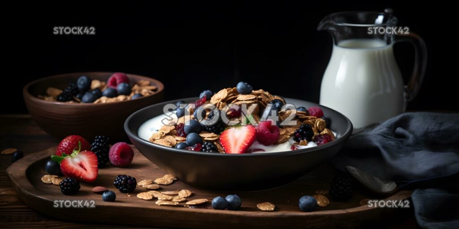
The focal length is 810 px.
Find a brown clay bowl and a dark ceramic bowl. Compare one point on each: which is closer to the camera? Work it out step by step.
Brown clay bowl: pixel (84, 113), depth: about 76.2 cm
Dark ceramic bowl: pixel (238, 164), depth: about 61.5 cm
Depths: 61.5 < 76.2
Closer to the camera: dark ceramic bowl
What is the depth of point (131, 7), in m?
0.894
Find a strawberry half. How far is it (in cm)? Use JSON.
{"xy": [78, 165], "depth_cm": 68.0}
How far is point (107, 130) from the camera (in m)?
0.775
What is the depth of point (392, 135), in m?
0.732
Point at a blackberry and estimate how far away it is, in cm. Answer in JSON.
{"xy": [101, 150], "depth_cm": 71.5}
